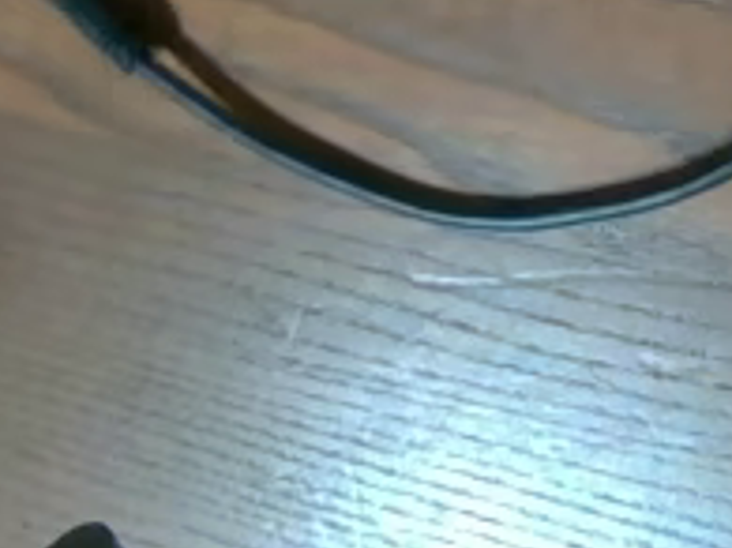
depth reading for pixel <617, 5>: 21 cm
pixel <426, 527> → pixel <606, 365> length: 5 cm
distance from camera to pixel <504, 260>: 23 cm
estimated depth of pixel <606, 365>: 22 cm
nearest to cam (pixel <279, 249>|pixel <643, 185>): Pixel <643, 185>
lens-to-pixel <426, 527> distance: 25 cm
